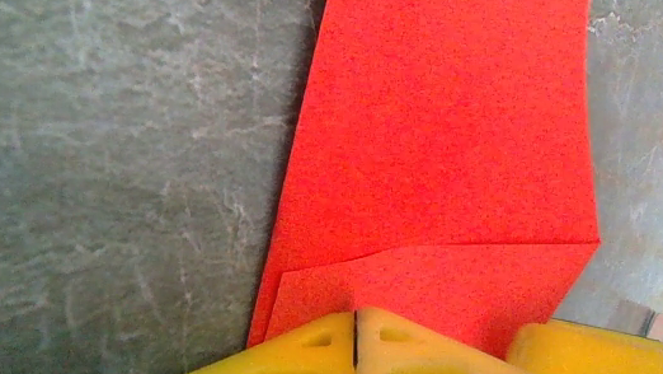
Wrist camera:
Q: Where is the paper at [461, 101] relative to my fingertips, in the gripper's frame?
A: Right: 20 millimetres / up: 37 millimetres / forward: 27 millimetres.
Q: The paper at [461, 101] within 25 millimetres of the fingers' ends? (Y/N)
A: N.
